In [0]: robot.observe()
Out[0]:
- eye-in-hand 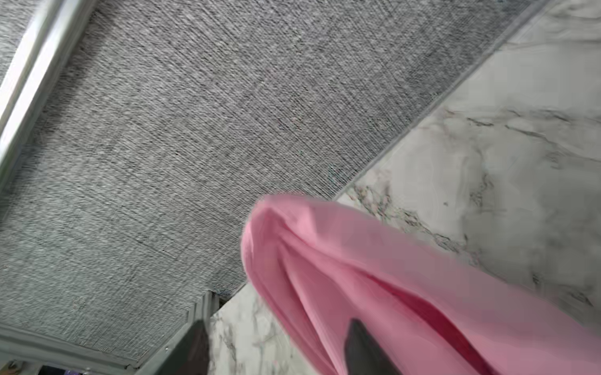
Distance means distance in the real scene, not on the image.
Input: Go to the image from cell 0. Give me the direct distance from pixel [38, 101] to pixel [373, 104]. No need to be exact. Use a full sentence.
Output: The Euclidean distance from pixel [38, 101] to pixel [373, 104] measures 44 centimetres.
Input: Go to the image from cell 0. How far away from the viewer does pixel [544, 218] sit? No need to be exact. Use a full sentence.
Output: Pixel [544, 218] has a depth from the camera of 22 centimetres.
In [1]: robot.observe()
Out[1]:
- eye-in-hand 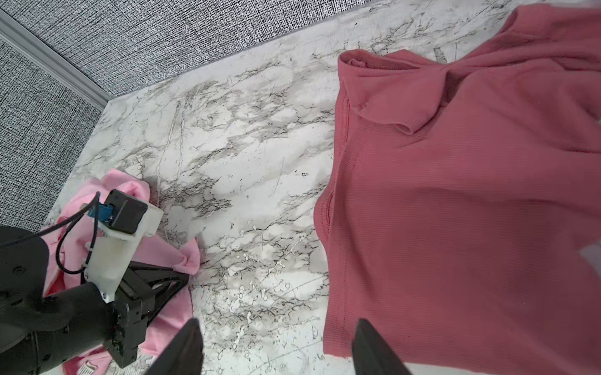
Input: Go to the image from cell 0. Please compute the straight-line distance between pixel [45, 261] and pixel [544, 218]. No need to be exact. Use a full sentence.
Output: A straight line from pixel [45, 261] to pixel [544, 218] would be 67 centimetres long.
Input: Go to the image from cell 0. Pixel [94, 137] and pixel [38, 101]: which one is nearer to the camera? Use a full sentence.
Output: For pixel [94, 137] versus pixel [38, 101], closer to the camera is pixel [38, 101].
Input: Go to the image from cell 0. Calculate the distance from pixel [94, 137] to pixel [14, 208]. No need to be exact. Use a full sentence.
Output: The 3D distance between pixel [94, 137] and pixel [14, 208] comes to 17 centimetres.
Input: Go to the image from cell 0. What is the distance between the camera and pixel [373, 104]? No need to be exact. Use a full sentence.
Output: The distance from the camera to pixel [373, 104] is 42 centimetres.
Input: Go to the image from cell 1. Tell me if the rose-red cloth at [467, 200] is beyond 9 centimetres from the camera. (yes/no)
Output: Yes
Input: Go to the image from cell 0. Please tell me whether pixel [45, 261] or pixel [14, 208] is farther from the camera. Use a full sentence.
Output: Depth comparison of pixel [45, 261] and pixel [14, 208]: the farther is pixel [45, 261].
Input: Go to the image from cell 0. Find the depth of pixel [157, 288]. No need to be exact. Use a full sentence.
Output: Pixel [157, 288] appears at a camera distance of 51 centimetres.
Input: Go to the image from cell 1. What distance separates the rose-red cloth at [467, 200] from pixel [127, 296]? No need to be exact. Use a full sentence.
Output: The segment joining the rose-red cloth at [467, 200] and pixel [127, 296] has a length of 29 centimetres.
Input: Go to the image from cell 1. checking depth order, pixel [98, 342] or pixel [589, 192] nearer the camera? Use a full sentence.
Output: When pixel [98, 342] and pixel [589, 192] are compared by distance to the camera, the closer is pixel [589, 192].
